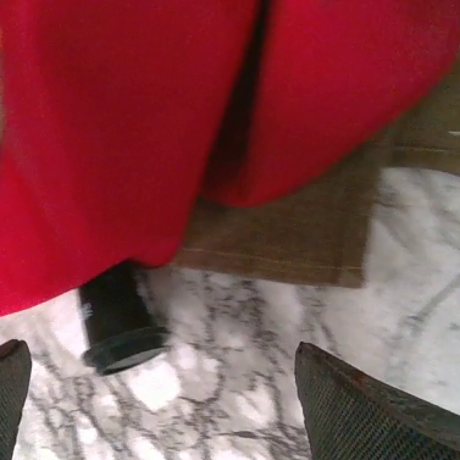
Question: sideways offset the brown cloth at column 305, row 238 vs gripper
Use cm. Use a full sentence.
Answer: In the left-right direction, the brown cloth at column 305, row 238 is displaced from the claw by 6.6 cm to the right.

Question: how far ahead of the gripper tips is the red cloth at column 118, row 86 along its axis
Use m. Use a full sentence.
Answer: Only counting the approach direction, the red cloth at column 118, row 86 is forward of the fingertip plane by 0.041 m.

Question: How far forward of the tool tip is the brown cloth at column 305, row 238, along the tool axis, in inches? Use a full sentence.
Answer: Along the gripper's pointing direction, the brown cloth at column 305, row 238 lies ahead of the fingertips by 2.6 in.

